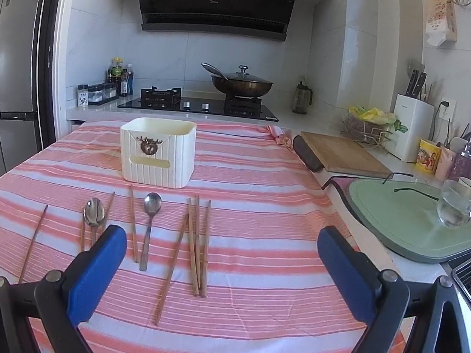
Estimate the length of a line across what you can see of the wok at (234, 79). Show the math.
True size ≈ 30.1 cm
Edges: (211, 77), (272, 84)
Size in pixels = sqrt((272 - 211)^2 + (84 - 77)^2) = 61 px
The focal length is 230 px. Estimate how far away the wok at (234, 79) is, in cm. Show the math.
Distance from the camera = focal length * true size / size in pixels = 230 * 30.1 / 61 = 113.5 cm
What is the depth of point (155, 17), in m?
1.173
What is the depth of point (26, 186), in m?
0.410
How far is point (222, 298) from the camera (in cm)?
26.0
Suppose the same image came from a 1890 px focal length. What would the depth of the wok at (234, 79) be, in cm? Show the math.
Distance from the camera = focal length * true size / size in pixels = 1890 * 30.1 / 61 = 932.6 cm
